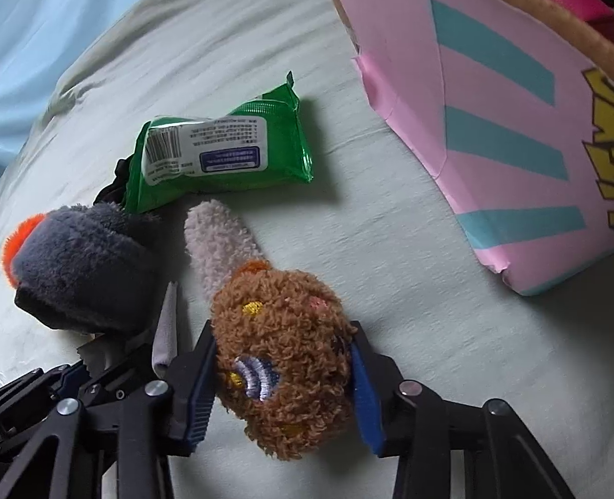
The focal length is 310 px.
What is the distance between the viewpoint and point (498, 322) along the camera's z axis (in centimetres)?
10.5

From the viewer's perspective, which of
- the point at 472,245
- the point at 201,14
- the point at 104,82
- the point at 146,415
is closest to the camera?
the point at 146,415

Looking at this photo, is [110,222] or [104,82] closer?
[110,222]

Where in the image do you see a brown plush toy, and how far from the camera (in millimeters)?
(285,361), 91 millimeters

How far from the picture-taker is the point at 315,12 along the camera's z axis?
20.7 cm

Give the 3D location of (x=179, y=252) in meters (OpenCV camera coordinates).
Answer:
(-0.074, 0.002, 0.169)

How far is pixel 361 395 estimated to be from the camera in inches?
3.33

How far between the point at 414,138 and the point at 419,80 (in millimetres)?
41

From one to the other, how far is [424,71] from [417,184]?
6.3cm

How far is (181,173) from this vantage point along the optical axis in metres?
0.15

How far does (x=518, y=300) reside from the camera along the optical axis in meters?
0.10

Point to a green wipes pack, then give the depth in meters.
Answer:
(225, 150), 0.144 meters

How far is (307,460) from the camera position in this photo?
0.11 m

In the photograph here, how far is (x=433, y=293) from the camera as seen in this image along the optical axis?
11.9cm

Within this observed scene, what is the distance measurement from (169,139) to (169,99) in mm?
131

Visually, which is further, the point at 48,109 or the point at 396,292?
the point at 48,109

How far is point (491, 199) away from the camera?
86mm

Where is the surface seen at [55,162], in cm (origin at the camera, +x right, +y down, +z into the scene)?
(-35.4, -12.7, 31.6)

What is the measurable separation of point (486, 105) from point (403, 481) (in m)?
0.09
